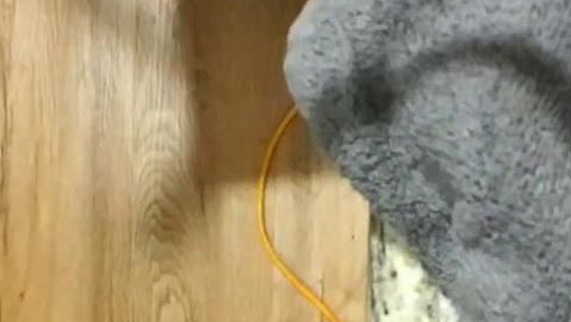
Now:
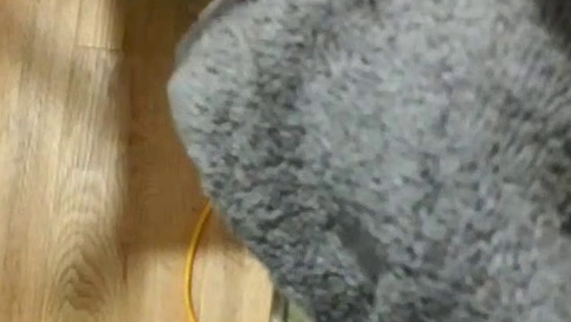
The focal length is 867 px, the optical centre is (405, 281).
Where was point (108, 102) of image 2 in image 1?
[173, 43]
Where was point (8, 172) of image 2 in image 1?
[88, 117]
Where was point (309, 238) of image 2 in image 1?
[399, 176]
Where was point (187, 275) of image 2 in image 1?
[260, 204]
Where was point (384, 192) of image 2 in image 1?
[456, 142]
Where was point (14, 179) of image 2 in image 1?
[94, 124]
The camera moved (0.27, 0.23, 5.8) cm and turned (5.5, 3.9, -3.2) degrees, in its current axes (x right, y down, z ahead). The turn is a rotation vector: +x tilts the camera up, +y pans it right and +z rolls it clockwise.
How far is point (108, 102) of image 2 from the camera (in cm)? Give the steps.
Match in image 1: (173, 43)
Lens distortion: small
Without the rotation = (173, 43) rotated by (-5.5, -3.9, 3.2) degrees = (126, 113)
Disparity in x = 126 - 108 = 18 px
Pixels from centre = 126 - 405 = -279 px
Depth = (focal length × move right - pixels from centre × move ahead) / disparity = (867 × 0.27 - (-279) × 5.8) / 18 = (234.09 - (-1618.2)) / 18 = 1852.29 / 18 = 102.9 cm
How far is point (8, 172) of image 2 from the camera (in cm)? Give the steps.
Match in image 1: (88, 117)
Lens distortion: small
Without the rotation = (88, 117) rotated by (-5.5, -3.9, 3.2) degrees = (32, 179)
Disparity in x = 32 - 8 = 24 px
Pixels from centre = 32 - 405 = -373 px
Depth = (focal length × move right - pixels from centre × move ahead) / disparity = (867 × 0.27 - (-373) × 5.8) / 24 = (234.09 - (-2163.4)) / 24 = 2397.49 / 24 = 99.9 cm
